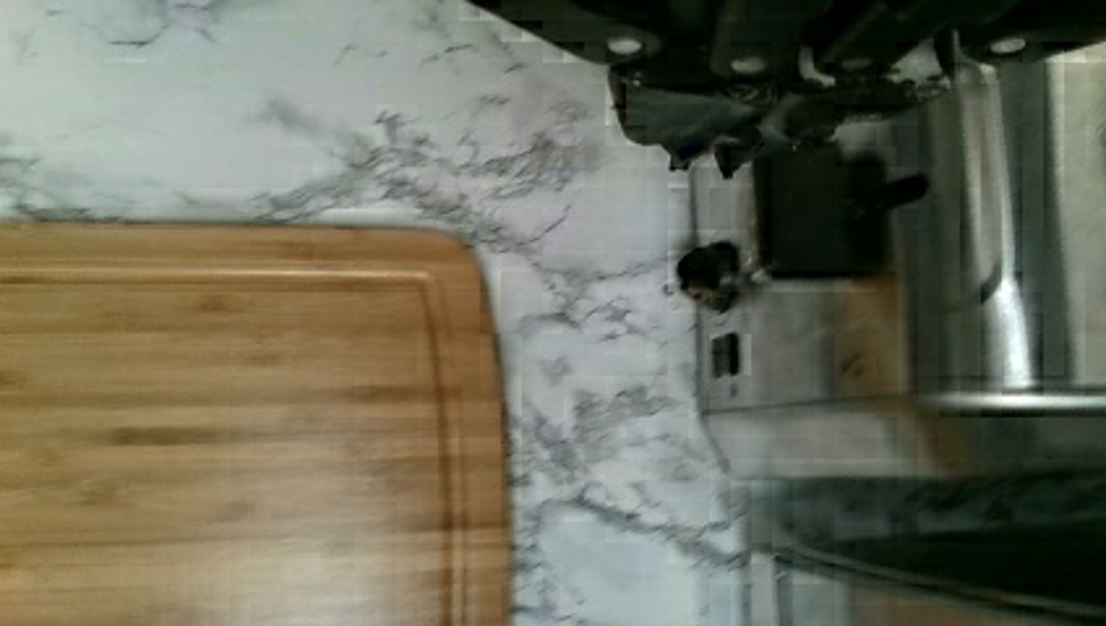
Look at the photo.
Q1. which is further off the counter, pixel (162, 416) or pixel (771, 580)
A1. pixel (771, 580)

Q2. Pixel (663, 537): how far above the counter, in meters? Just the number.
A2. 0.000

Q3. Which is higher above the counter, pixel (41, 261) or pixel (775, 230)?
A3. pixel (775, 230)

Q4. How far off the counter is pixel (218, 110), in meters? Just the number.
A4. 0.000

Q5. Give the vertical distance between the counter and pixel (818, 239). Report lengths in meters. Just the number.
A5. 0.158

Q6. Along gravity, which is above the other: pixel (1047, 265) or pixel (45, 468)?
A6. pixel (1047, 265)

